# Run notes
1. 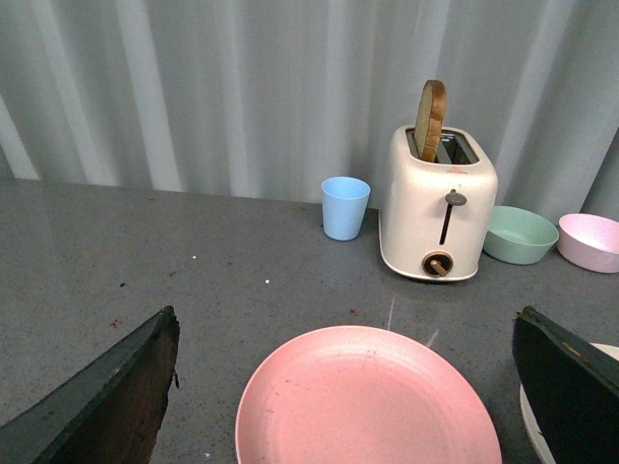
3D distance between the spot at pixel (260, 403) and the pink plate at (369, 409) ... 105 millimeters
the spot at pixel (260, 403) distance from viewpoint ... 384 millimeters
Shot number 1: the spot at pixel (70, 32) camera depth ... 653 millimeters
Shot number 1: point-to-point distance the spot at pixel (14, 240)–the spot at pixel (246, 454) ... 532 millimeters
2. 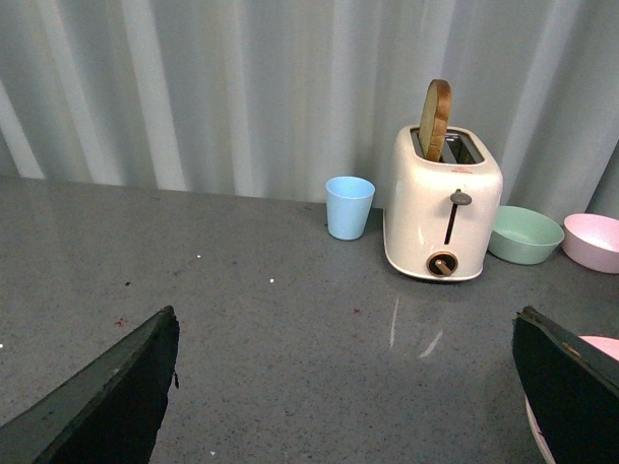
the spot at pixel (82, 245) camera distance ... 621 millimeters
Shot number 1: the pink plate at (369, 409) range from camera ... 391 millimeters
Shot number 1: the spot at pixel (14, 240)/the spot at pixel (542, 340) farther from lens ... the spot at pixel (14, 240)
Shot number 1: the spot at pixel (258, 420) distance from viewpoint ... 370 millimeters
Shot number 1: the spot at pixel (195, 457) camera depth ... 345 millimeters
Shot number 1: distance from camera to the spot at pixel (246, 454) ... 329 millimeters
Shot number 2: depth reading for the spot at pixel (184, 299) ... 519 millimeters
